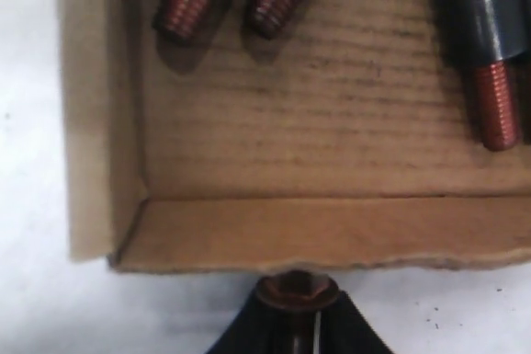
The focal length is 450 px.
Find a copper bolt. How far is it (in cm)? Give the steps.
Position in the image: (499, 121)
Endpoints: (489, 65), (502, 150)
Apparent size = √((502 - 489)² + (150 - 65)²) = 86 px
Physical size ≈ 2.3 cm
Depth = focal length · physical size / apparent size = 450 · 2.3 / 86 = 12.0 cm
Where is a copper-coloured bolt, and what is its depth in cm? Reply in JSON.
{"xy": [178, 17], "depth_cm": 8.9}
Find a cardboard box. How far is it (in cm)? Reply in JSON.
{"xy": [319, 146], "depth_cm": 11.4}
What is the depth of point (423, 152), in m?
0.13
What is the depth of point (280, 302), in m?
0.10
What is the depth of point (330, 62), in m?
0.11
